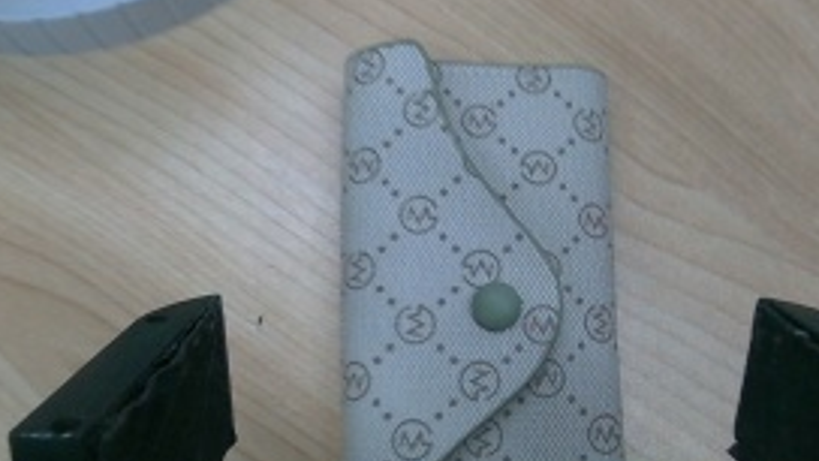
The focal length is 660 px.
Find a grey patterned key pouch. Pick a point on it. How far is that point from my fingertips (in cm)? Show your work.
Where the fingertips would meet: pixel (478, 327), depth ≈ 11.2 cm
Grey patterned key pouch: pixel (483, 408), depth ≈ 13.6 cm
Forward = object depth - fingertip depth = 13.6 - 11.2 = 2.4 cm
Right of the fingertips ≈ 0.3 cm
Down from the fingertips ≈ 1.8 cm
Distance = √(forward² + right² + down²) = √(2.4² + 0.3² + 1.8²) = 3.0 cm
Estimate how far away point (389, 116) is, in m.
0.149
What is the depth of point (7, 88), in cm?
17.1
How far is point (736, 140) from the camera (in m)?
0.177
